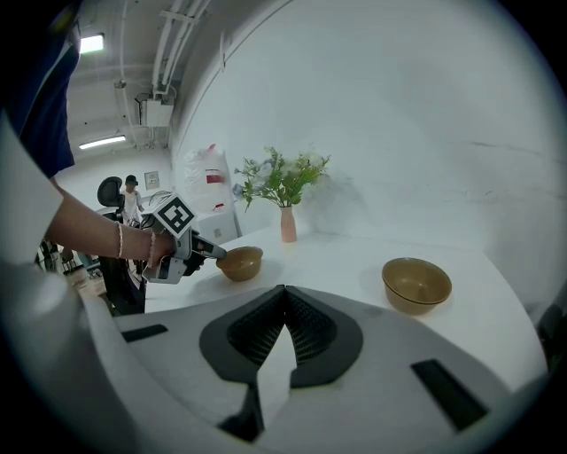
1. What is the distance between the camera and point (289,134)? Say it as you would aloud.
Fifty-two centimetres.
2. Report the depth value at point (188,232). Say it as you would aloud.
Twenty-two centimetres.
3. ok so point (324,190) and point (267,139), which one is further away from the camera in this shot
Point (267,139).
4. Q: distance between point (214,183) and point (267,139)? Say it as you would aloud.
Fifty-five centimetres.
5. I want to know how far point (282,144) is from the camera. Say it as you would aloud.
Fifty-six centimetres.
6. Could you estimate how far point (214,183) is from the camera? Say it as you would aloud.
Ninety-one centimetres.
